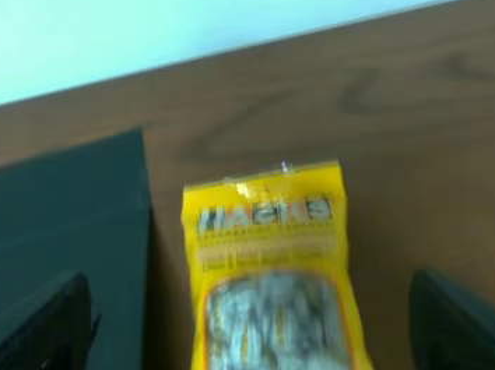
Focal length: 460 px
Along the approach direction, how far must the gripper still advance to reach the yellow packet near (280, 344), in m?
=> 0.107 metres along the approach axis.
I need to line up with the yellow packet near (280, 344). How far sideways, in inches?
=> Estimate: 0.8 inches right.
